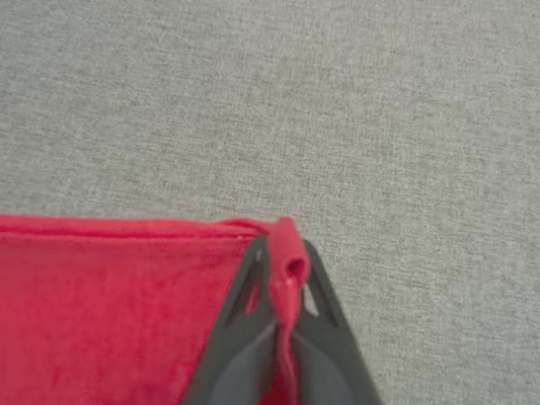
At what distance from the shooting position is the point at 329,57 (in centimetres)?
19.2

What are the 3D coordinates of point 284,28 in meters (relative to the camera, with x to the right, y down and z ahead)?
(0.006, -0.071, 0.198)

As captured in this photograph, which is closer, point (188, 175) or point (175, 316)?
point (175, 316)

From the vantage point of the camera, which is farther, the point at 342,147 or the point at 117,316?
the point at 342,147

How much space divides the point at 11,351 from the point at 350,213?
11.2cm

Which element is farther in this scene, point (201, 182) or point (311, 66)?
point (311, 66)

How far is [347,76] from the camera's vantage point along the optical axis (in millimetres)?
189

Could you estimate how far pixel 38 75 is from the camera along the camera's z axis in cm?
17.8

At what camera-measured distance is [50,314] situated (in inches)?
5.49

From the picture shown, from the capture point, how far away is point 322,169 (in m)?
0.171

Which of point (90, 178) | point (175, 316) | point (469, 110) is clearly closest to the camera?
point (175, 316)

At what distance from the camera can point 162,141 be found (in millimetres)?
170

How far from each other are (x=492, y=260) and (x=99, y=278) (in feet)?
0.416

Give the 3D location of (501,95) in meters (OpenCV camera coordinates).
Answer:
(0.091, -0.042, 0.192)

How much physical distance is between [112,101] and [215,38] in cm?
4.9

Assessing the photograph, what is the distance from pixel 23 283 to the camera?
0.473 ft

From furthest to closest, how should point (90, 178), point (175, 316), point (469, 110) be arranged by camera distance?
point (469, 110)
point (90, 178)
point (175, 316)

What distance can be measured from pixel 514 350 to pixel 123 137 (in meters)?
0.146

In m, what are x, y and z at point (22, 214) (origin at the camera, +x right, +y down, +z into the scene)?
(-0.080, 0.004, 0.155)

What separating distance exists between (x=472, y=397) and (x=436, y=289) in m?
0.033

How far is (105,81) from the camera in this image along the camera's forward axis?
0.179 m

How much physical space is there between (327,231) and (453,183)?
0.050m

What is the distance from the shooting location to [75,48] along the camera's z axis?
18.5 centimetres
